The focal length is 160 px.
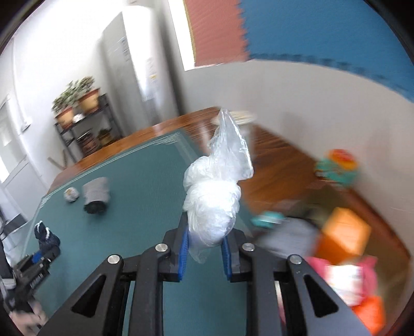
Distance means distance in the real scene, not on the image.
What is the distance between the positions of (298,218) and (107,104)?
176.9 centimetres

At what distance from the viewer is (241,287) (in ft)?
0.515

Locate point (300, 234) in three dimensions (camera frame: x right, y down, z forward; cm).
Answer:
(11.0, 6.6, 14.8)

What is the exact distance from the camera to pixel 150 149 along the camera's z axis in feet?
1.622

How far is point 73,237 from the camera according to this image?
0.841 ft

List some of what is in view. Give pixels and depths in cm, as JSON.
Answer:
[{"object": "white plastic bag", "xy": [215, 196], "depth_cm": 10.7}]

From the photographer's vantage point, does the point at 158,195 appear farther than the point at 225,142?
Yes

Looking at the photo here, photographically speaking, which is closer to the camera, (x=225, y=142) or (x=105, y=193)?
(x=225, y=142)

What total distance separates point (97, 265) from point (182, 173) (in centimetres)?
26.8

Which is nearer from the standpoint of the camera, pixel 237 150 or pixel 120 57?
pixel 237 150

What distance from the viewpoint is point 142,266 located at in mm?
61

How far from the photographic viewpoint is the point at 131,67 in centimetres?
93.0

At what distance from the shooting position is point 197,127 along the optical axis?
56.1 cm

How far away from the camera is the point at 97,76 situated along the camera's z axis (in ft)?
3.794

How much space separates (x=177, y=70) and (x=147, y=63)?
0.939 feet

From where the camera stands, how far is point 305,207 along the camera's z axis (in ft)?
0.624

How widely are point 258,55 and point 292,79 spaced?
174 millimetres

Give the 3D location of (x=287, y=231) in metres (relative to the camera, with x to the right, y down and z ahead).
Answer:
(0.094, 0.063, 0.154)
